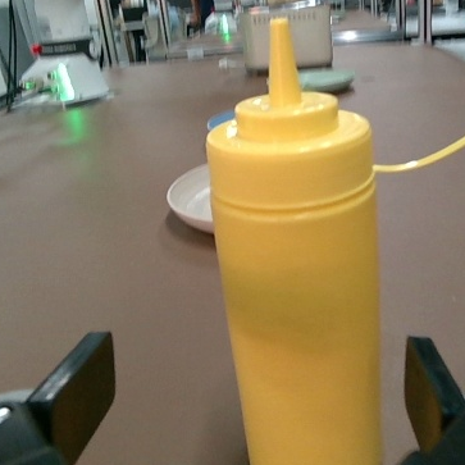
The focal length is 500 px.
From the hand camera, give the yellow bottle near x=291, y=163's vertical offset from the gripper centerline. I need it in cm. Number only. Count up as positive. 6.1
remaining fingertip advance to the cream-white plate near x=188, y=192, in cm? Number only. 37.4
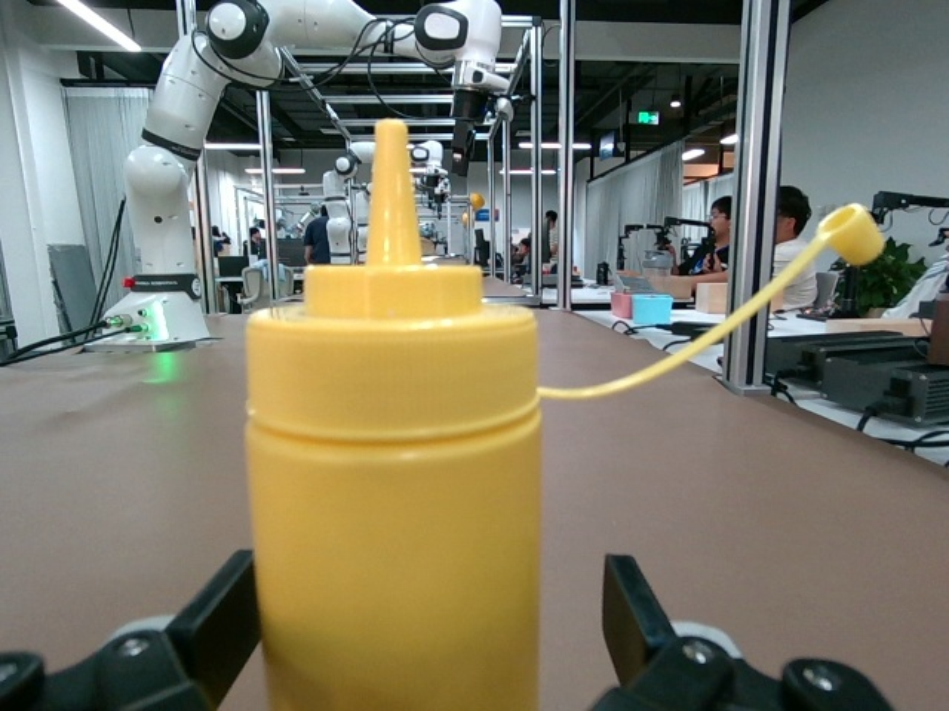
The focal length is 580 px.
From the hand camera, give the yellow squeeze bottle near x=393, y=425's vertical offset from the gripper centerline. I need it in cm. Number only. Count up as positive. 5.5
